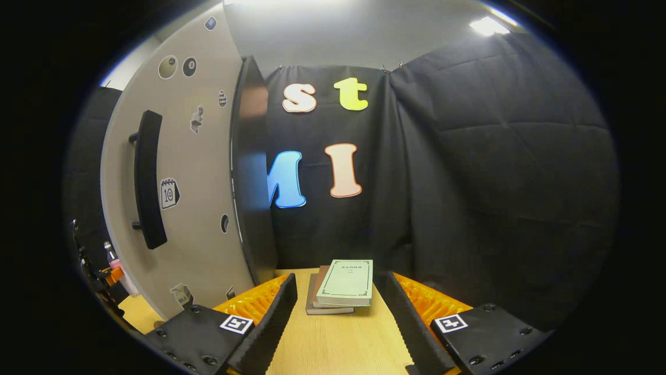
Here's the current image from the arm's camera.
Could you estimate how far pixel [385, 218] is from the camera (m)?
0.850 m
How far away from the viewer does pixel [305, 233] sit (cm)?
84.1 cm
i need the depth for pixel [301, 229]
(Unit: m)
0.839 m
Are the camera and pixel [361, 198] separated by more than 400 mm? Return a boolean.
true
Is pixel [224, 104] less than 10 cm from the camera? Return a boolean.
false
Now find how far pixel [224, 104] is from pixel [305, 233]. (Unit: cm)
70.1 cm
